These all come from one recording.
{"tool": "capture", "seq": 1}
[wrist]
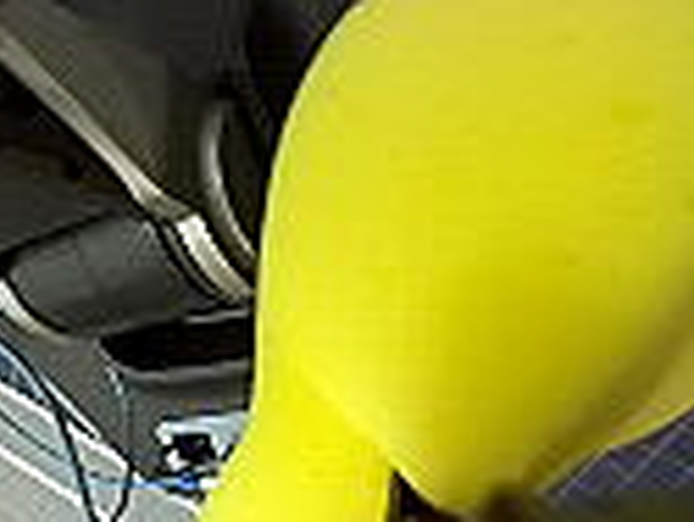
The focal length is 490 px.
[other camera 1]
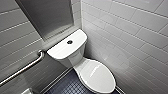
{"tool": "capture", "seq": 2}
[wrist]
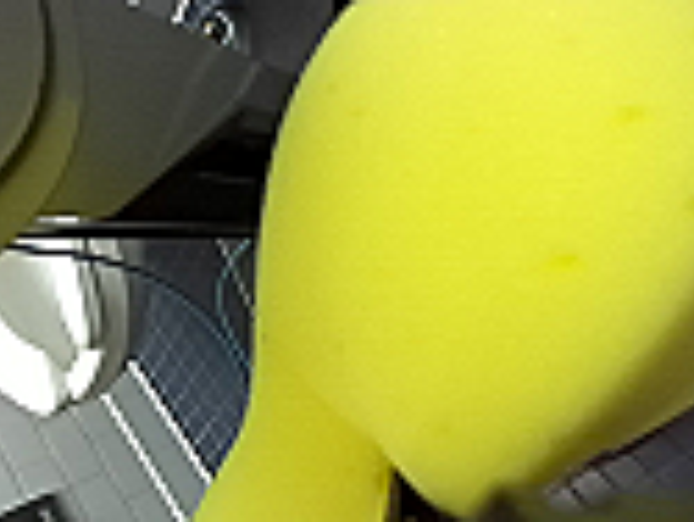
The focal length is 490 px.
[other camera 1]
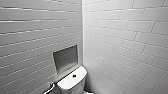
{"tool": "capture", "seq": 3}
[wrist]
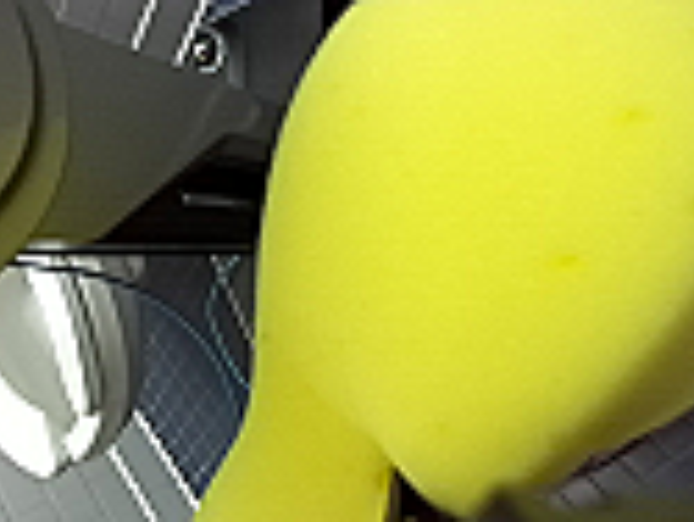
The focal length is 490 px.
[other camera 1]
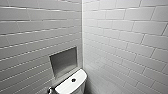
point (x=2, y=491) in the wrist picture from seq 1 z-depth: 863 mm
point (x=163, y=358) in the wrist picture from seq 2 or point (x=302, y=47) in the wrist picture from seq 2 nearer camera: Point (x=302, y=47) in the wrist picture from seq 2
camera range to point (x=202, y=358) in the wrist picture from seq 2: 1086 mm
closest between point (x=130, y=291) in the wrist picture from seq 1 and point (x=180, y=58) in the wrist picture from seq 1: Point (x=130, y=291) in the wrist picture from seq 1
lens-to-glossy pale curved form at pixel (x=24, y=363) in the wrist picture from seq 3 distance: 733 mm
